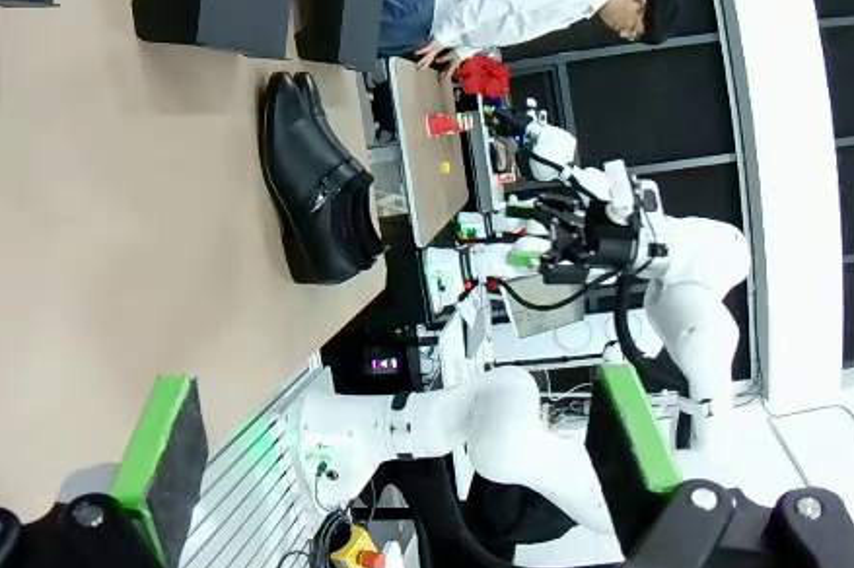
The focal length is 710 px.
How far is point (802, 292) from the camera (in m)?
4.110
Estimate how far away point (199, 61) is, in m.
0.716
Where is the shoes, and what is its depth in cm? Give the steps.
Location: (316, 183)
Edges: (288, 73), (347, 280)
Span in pixels = sqrt((347 - 288)^2 + (280 - 73)^2) = 215 px
Physical span ≈ 26.7 cm
Depth = focal length * physical span / span in pixels = 710 * 26.7 / 215 = 88.2 cm
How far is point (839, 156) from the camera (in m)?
4.032
